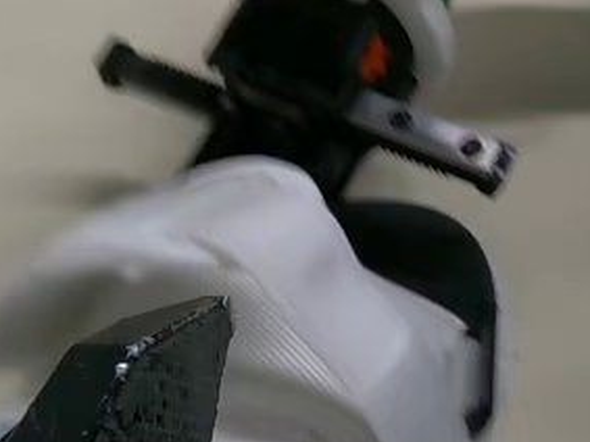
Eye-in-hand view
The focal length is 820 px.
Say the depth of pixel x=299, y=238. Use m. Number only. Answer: 0.147
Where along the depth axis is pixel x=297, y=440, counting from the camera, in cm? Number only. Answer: 14.0
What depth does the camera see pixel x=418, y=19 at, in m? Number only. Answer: 0.217
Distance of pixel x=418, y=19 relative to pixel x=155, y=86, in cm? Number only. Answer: 8.5
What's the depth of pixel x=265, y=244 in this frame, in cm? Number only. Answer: 14.2
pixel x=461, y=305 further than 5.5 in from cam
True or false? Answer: true
